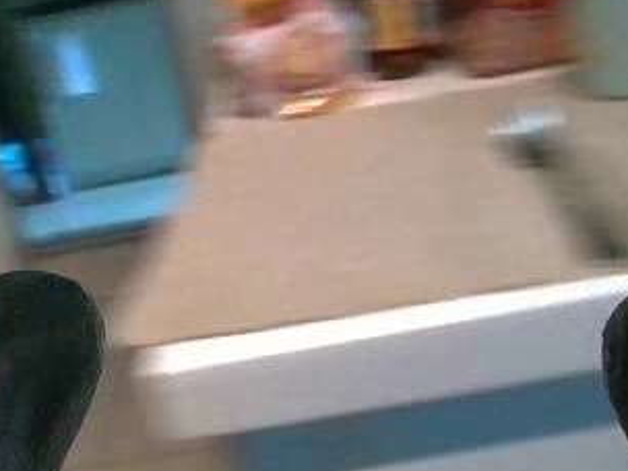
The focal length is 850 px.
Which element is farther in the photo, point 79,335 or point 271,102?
point 271,102

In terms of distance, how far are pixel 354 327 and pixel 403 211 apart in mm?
124

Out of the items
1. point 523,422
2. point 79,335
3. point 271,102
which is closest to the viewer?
point 79,335

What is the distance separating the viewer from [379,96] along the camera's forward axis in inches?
26.62

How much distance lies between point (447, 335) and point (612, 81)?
0.967 feet

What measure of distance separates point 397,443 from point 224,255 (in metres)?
0.133

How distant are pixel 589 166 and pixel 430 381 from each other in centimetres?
18.5

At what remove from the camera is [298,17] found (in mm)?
641

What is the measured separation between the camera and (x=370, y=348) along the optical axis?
1.061 ft

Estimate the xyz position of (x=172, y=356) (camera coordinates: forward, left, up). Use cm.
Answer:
(33.9, 5.7, -4.9)

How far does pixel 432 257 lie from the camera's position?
380 millimetres

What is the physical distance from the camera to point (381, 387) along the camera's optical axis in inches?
12.94

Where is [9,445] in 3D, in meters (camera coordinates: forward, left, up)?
(0.075, 0.028, -0.019)

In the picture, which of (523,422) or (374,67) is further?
(374,67)

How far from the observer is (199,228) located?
0.470 meters

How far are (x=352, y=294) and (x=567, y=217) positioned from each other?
11.4 centimetres

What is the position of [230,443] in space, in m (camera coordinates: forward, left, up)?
(0.353, 0.035, -0.088)

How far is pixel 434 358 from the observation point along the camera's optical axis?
0.326 metres

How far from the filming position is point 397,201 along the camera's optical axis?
1.499 ft

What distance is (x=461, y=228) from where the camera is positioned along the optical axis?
0.406m

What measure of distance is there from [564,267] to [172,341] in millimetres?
165

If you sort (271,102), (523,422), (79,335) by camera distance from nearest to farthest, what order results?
(79,335), (523,422), (271,102)
